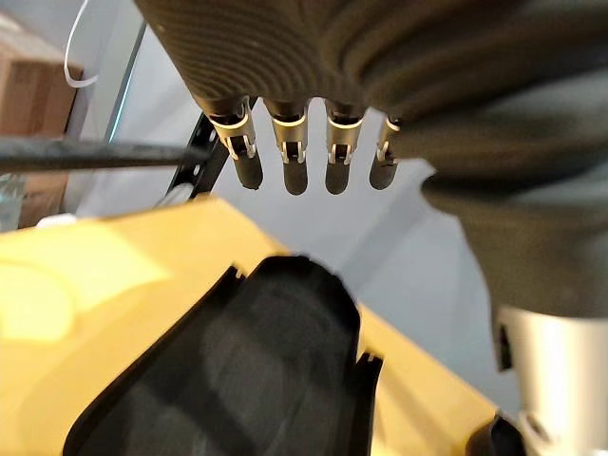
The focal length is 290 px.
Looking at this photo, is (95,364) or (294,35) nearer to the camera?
(294,35)

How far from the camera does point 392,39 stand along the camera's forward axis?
5.3 centimetres

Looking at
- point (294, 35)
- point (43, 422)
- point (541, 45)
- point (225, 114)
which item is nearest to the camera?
point (541, 45)

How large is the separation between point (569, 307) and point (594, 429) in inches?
1.21

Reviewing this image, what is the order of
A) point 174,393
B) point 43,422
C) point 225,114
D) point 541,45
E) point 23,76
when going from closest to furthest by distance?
point 541,45, point 225,114, point 43,422, point 174,393, point 23,76

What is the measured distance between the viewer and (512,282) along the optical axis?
0.060m

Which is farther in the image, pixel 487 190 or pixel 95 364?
pixel 95 364

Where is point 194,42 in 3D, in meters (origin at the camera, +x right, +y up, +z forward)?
(-0.029, 0.047, 0.070)

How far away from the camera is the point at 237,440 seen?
16.8 centimetres

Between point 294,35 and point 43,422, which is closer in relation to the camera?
point 294,35

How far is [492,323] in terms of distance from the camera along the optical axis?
7.2 cm

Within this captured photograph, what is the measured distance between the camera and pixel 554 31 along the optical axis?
40mm

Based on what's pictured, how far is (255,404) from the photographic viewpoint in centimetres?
19.0

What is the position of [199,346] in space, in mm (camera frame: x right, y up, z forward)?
(-79, -76, 199)

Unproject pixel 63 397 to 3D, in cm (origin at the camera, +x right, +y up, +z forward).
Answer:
(-12.7, -8.1, 14.4)

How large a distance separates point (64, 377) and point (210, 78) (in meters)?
0.172

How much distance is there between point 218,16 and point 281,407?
0.710 ft

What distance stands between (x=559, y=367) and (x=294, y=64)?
0.299ft

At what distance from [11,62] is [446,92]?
1026 millimetres

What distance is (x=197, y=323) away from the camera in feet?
0.693

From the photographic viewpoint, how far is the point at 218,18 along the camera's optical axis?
0.205ft

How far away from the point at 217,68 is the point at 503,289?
9.0 cm

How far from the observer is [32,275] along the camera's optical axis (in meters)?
0.183
